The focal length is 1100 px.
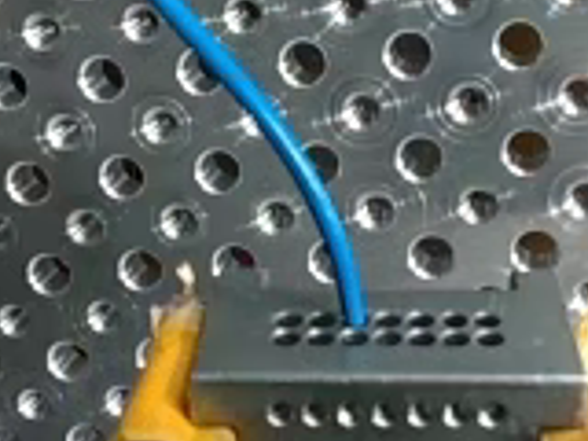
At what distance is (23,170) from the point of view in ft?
0.751

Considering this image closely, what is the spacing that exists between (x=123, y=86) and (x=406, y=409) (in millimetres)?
117

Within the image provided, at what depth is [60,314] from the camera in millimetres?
237

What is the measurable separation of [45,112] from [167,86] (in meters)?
0.026

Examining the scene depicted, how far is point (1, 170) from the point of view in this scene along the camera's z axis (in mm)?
228

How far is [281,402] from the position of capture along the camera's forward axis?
0.126 meters

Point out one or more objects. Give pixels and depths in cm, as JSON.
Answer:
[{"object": "grey connector", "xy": [380, 358], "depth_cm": 12.5}]

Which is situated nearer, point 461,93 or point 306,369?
point 306,369

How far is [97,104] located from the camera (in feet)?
0.714

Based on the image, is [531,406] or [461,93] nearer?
[531,406]

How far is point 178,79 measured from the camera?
0.696ft

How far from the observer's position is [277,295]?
13.7 cm

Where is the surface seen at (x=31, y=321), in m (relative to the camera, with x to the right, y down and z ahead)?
(-0.055, 0.021, 0.239)

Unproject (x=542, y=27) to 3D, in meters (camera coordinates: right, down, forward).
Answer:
(0.044, -0.034, 0.193)

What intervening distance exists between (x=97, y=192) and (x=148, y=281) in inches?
0.85

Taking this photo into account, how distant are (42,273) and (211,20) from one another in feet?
0.222

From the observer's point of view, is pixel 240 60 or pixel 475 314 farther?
pixel 240 60

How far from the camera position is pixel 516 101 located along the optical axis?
199mm
